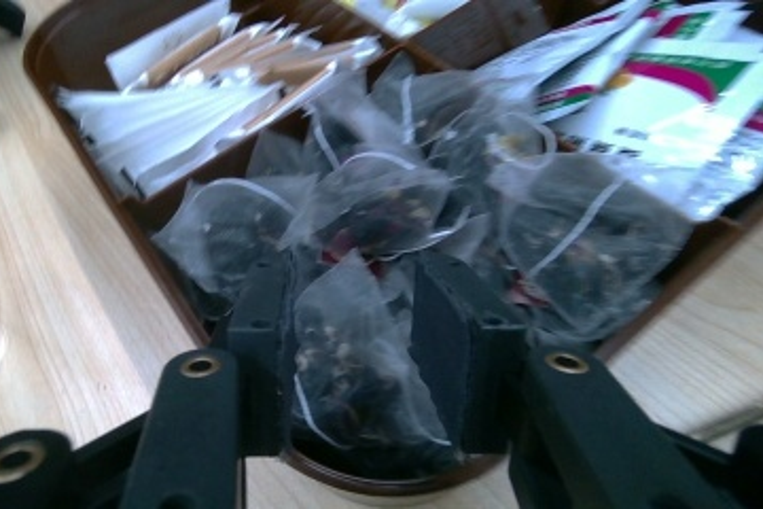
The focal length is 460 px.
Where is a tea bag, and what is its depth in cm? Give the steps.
Position in the image: (223, 230)
Edge pixels: (189, 277), (254, 185)
Size in pixels = √((254 − 189)² + (277 − 185)²) = 113 px
True size ≈ 3.7 cm
Distance from the camera = focal length × true size / size in pixels = 460 × 3.7 / 113 = 15.1 cm
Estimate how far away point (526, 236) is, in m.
0.136
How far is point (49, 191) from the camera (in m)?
0.237
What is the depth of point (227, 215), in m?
0.151
